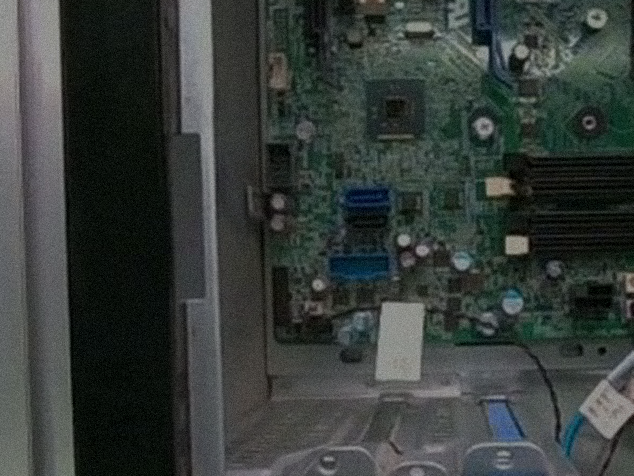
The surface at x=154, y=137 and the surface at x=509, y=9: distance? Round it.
About 19 cm.
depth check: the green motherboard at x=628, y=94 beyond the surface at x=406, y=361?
Yes.
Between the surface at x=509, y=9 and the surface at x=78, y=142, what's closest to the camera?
The surface at x=78, y=142.
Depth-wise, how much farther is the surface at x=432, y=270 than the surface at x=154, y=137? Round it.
About 14 cm.
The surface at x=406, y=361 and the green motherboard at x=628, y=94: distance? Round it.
About 14 cm.
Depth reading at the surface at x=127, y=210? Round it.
About 17 cm.
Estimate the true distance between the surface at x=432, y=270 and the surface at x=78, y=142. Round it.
About 17 cm.
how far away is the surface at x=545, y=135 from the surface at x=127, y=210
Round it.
About 19 cm.
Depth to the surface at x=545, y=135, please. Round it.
About 31 cm.
